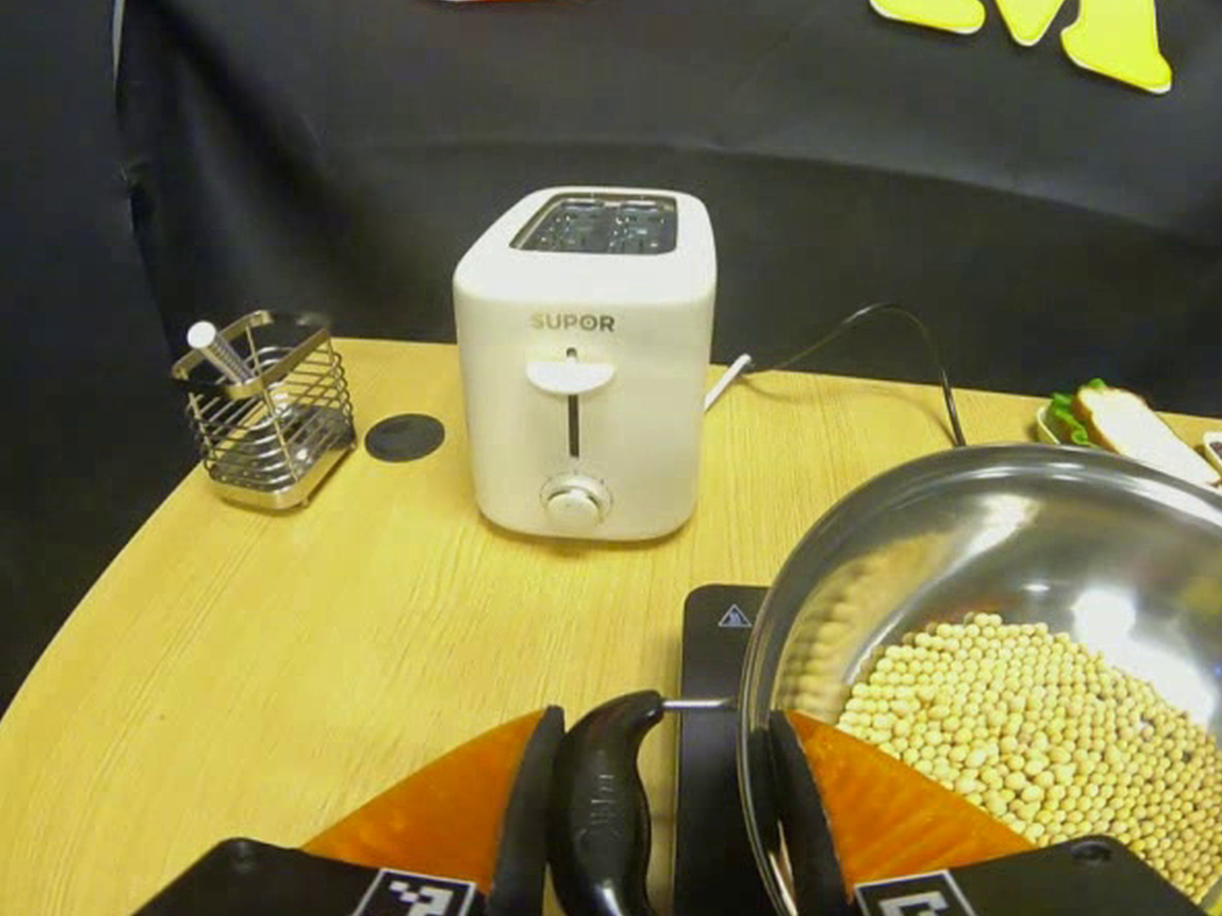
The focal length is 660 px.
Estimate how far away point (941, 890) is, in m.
0.064
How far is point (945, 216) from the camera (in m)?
0.530
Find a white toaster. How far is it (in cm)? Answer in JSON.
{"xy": [584, 280], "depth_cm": 25.5}
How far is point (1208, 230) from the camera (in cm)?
51.4
